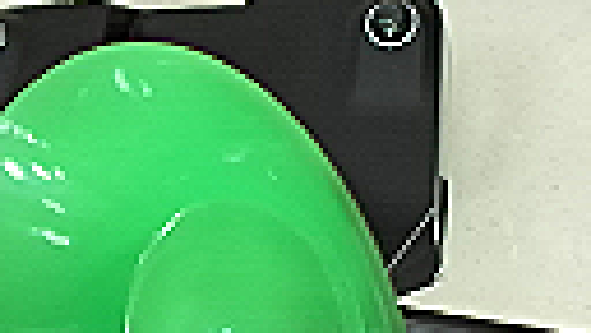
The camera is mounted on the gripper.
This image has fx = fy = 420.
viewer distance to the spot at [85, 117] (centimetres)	17.4
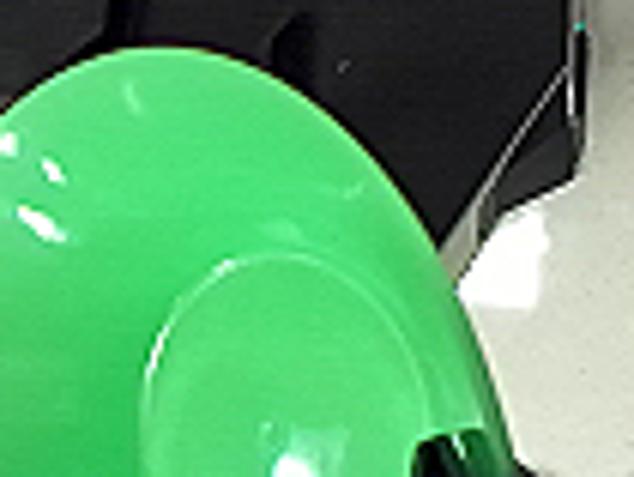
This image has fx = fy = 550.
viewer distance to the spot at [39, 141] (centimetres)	17.6
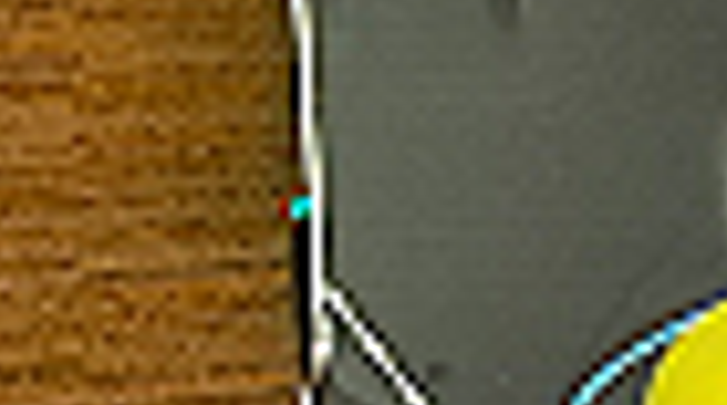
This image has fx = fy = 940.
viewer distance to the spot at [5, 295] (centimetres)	73.6
